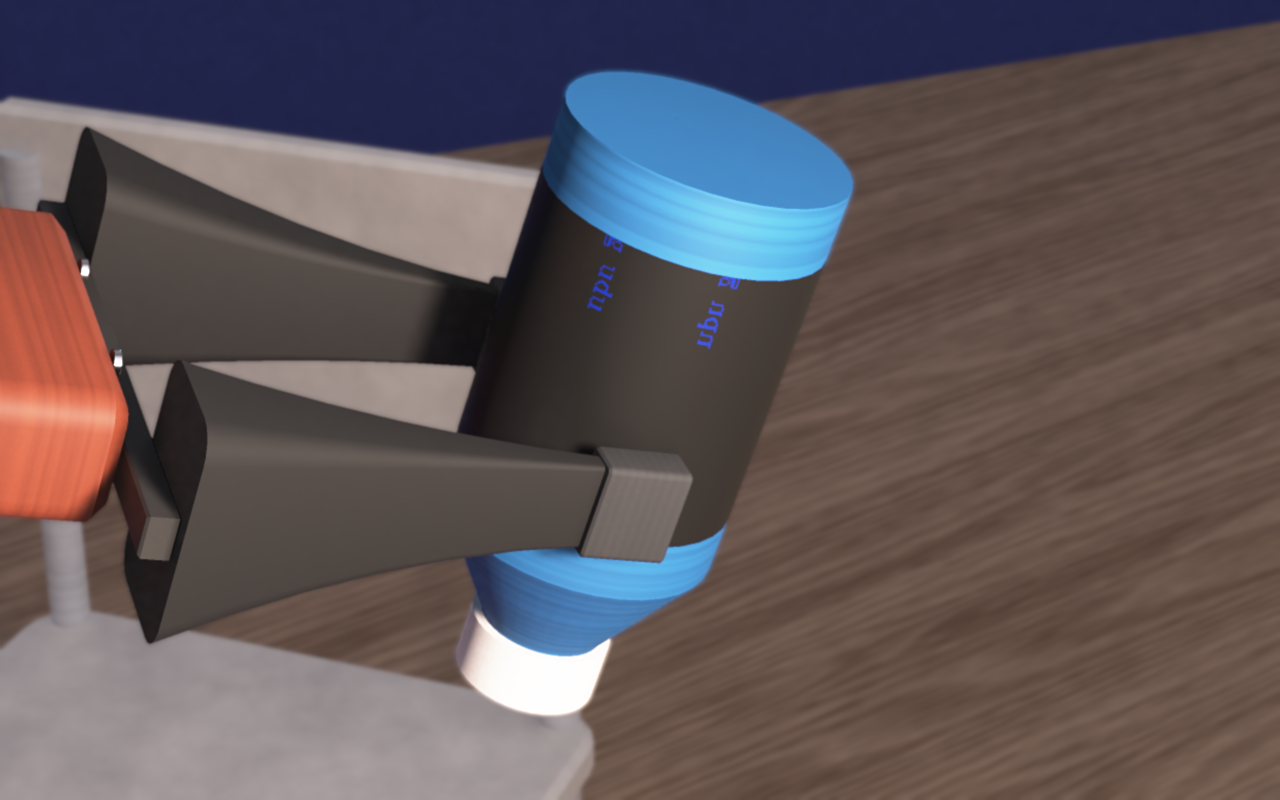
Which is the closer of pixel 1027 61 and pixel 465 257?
pixel 465 257

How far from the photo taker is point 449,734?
5.840 ft

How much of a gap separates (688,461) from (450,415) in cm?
122.4

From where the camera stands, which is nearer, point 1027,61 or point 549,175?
point 549,175

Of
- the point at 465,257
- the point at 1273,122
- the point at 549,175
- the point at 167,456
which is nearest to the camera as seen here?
the point at 167,456

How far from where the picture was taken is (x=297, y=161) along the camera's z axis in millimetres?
1682

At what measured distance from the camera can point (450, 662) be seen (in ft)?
8.950

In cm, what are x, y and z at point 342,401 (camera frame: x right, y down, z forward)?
(-19.6, 0.1, 174.8)

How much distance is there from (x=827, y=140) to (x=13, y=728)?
2.496 m

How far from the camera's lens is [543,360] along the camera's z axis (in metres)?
0.501

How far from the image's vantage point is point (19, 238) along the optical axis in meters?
0.489

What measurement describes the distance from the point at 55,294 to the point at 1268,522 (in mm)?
2661

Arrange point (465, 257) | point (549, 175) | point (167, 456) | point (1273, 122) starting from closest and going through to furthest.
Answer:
point (167, 456), point (549, 175), point (465, 257), point (1273, 122)

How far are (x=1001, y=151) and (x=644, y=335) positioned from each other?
3.625 m

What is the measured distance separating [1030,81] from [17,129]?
282.2cm

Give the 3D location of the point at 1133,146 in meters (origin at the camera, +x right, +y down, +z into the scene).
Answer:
(0.760, -0.390, 4.076)

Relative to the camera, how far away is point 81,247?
514 mm

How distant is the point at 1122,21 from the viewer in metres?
4.485

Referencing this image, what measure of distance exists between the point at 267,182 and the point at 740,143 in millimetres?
1221

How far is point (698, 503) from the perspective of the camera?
51.4 cm

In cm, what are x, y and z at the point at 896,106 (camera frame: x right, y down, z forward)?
(41.0, -46.9, 423.4)

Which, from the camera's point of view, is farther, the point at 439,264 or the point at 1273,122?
the point at 1273,122

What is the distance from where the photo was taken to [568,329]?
1.628 feet
